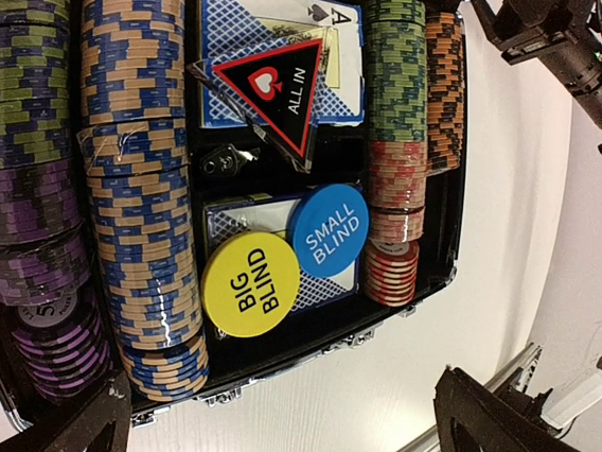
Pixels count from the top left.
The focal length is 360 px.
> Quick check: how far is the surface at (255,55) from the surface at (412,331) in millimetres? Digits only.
280
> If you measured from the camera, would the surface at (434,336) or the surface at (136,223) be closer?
surface at (136,223)
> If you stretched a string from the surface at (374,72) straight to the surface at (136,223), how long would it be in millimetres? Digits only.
144
